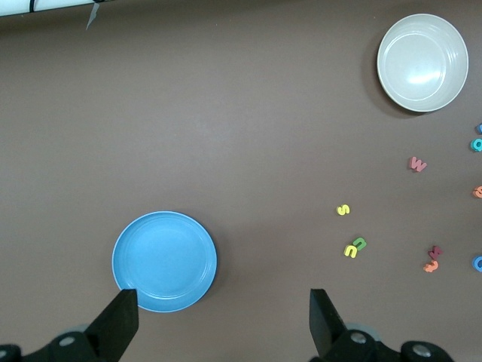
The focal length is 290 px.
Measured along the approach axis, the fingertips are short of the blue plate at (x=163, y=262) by 40.4 cm.
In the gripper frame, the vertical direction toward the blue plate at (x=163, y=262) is down.
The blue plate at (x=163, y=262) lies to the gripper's left.
